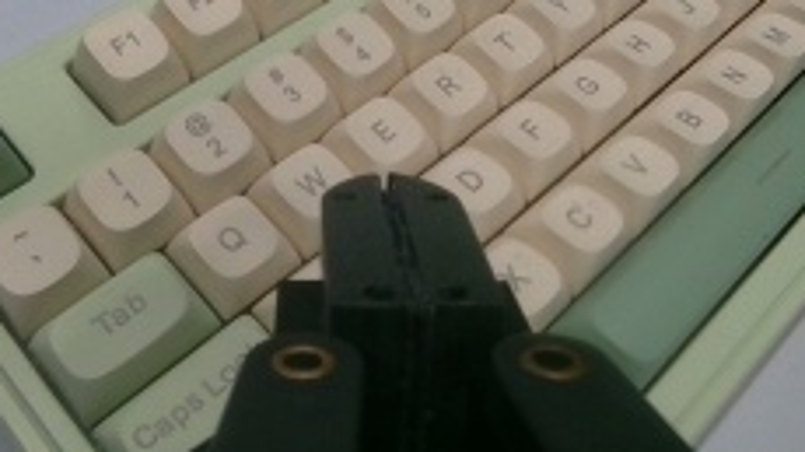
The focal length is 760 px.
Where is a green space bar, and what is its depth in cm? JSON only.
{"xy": [663, 289], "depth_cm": 13.7}
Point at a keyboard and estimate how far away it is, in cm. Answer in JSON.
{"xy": [617, 19], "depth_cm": 17.9}
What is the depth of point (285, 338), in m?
0.07
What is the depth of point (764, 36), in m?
0.17
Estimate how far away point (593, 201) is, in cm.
14.4
